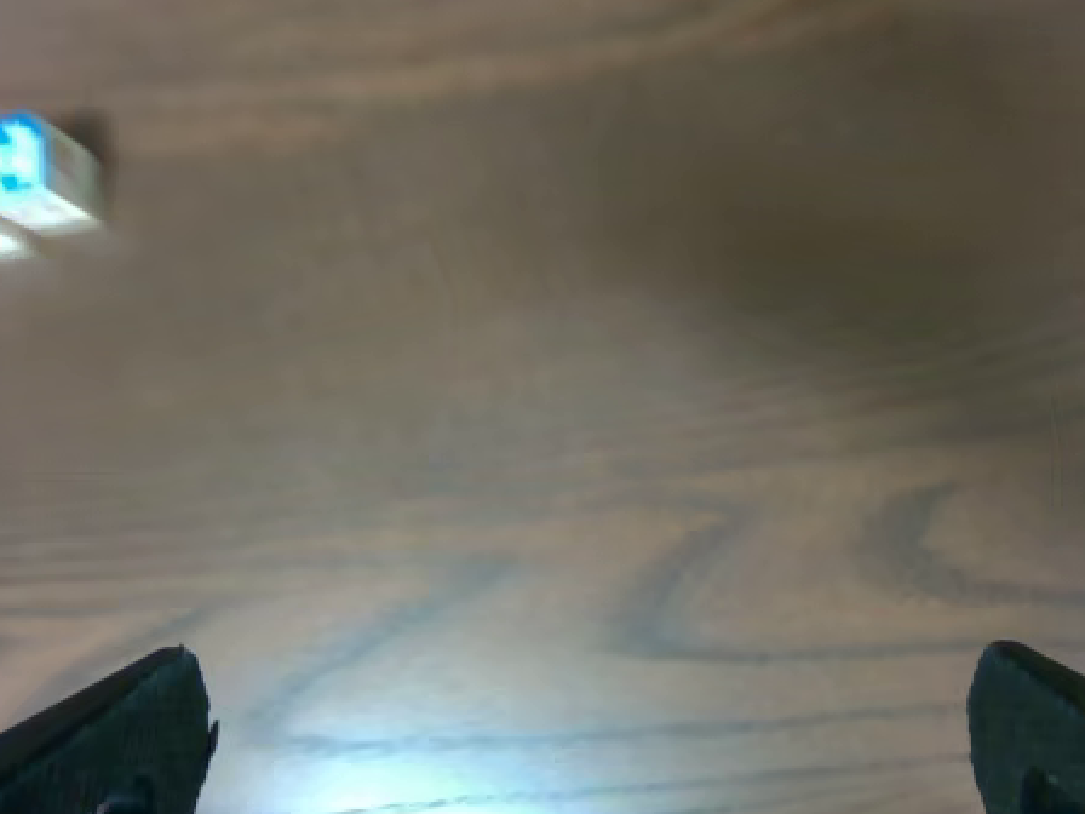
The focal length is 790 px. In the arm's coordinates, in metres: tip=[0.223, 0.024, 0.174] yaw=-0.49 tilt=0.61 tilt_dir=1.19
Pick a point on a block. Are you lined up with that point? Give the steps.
Block: pixel (32, 173)
Where the gripper would land if lowered straight down: (618, 611)
Gap right in the image ~ -0.213 m
Gap up in the image ~ 0.157 m
Image right, in the arm's axes = (cos(yaw), sin(yaw)) = (cos(-0.49), sin(-0.49)) = (0.882, -0.471)
Image up, in the arm's axes = (-sin(yaw), cos(yaw)) = (0.471, 0.882)
Move = gap right * image right + gap up * image up = -0.213 * (0.882, -0.471) + 0.157 * (0.471, 0.882) = (-0.114, 0.239) m
New position = tip + move = (0.223, 0.024) + (-0.114, 0.239) = (0.109, 0.263) m
Length of the move = sqrt((-0.114)**2 + 0.239**2) = 0.265 m
Lined up (within 0.02 m)? 0.265 >= 0.02, so no
